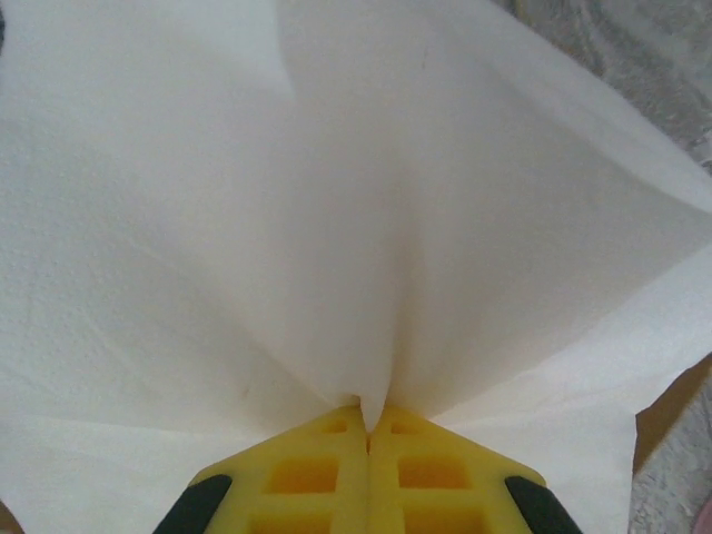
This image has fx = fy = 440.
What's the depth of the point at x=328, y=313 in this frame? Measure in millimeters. 161 millimeters.
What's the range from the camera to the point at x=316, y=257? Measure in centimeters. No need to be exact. 16 centimeters.
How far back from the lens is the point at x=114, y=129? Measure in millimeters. 157 millimeters.
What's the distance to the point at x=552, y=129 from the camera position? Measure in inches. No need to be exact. 7 inches.
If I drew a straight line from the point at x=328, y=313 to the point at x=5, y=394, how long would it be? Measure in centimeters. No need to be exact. 12 centimeters.
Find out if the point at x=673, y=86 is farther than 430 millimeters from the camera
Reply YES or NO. NO.
